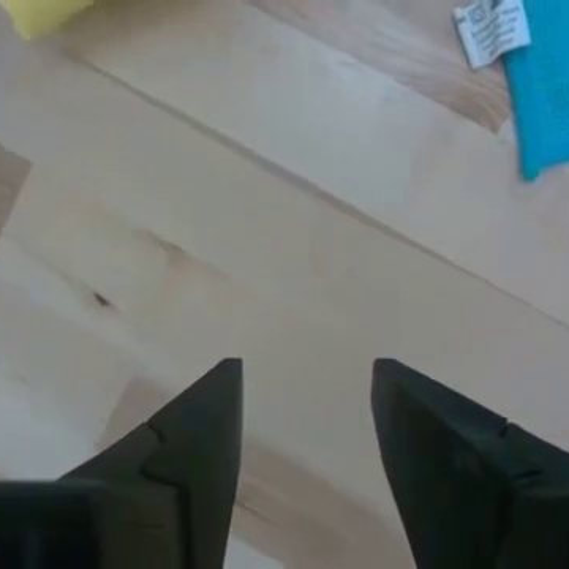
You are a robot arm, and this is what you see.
Input: Turning the image 90 degrees clockwise, in which half would the white label at 504,32 land, top or bottom?
Output: Bottom
Input: If you kept only the pixel columns with index below width / 2, would the white label at 504,32 still be visible?
Output: No
